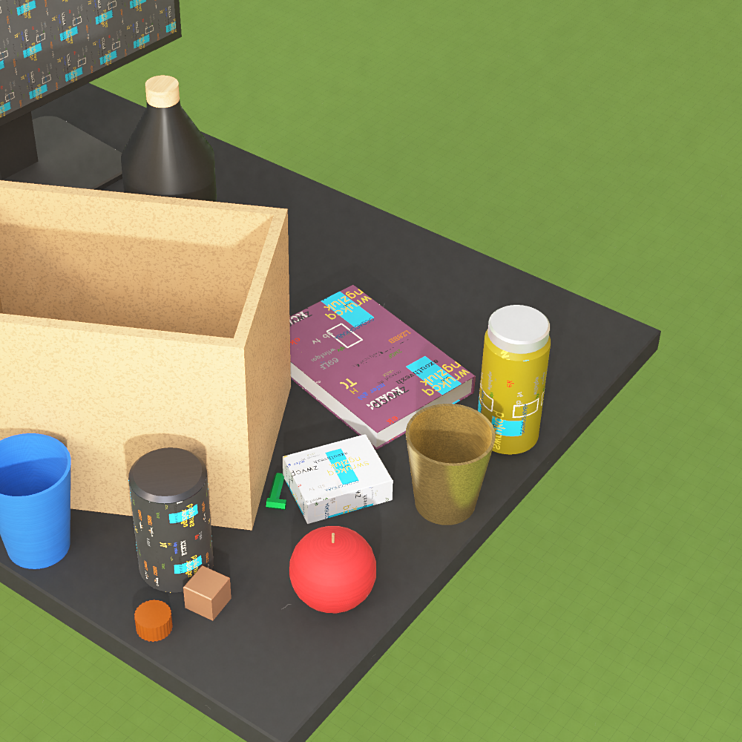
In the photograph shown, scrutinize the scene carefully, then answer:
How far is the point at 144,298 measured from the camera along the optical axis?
148.0cm

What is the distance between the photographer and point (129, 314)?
58.90 inches

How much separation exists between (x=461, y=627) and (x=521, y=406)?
0.894 meters

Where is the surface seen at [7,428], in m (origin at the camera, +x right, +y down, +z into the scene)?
(-0.324, 0.051, 1.352)

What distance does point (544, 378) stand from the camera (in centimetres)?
142.5

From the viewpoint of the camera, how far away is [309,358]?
1.542 meters

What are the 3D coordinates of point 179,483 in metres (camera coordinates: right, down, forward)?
(-0.160, 0.094, 1.268)

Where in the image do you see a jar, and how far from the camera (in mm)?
(514, 376), 1402 mm

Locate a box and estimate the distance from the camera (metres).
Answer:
(337,478), 1.409 metres

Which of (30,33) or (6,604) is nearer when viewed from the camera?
(30,33)

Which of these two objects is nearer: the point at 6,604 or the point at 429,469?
the point at 429,469

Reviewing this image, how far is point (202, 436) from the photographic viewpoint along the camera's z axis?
52.13 inches

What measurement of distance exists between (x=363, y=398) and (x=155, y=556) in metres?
0.295

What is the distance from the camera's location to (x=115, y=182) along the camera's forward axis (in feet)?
5.938

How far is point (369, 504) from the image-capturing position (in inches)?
55.81

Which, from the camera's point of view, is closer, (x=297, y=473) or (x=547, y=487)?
(x=297, y=473)

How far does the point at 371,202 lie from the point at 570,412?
1600 millimetres

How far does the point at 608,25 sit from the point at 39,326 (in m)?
2.635

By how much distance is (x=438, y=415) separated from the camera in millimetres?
1400
